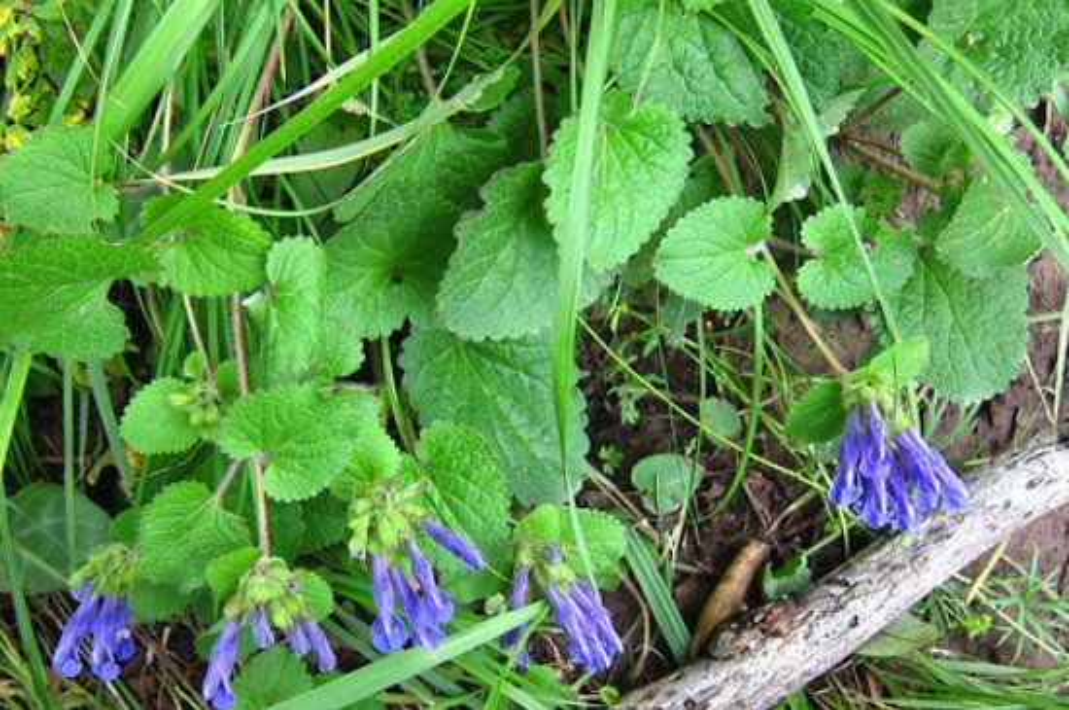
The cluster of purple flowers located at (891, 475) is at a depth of 439 millimetres.
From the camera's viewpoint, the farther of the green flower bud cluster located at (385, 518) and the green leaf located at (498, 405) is the green leaf.
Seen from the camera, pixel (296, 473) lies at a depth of 412 millimetres.
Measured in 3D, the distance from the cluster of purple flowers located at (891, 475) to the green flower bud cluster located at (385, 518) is 131 millimetres.
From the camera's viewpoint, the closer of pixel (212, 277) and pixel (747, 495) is pixel (212, 277).
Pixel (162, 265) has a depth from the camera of 419 millimetres.
